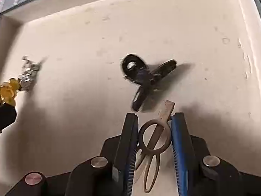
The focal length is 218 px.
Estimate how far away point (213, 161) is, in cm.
7.5
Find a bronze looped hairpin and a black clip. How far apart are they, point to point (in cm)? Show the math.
Bronze looped hairpin: at (152, 143), depth ≈ 12.5 cm
Black clip: at (145, 76), depth ≈ 14.5 cm
Gap across the image ≈ 4.0 cm
Depth gap = 14.5 - 12.5 = 2.0 cm
Straight-line distance = sqrt(gap across the image^2 + depth gap^2) = sqrt(4.0^2 + 2.0^2) = 4.5 cm
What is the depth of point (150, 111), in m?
0.15
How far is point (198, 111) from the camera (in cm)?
14.2
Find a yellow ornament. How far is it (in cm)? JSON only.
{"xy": [5, 93], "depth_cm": 17.0}
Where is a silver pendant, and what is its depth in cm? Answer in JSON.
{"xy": [30, 70], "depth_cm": 19.6}
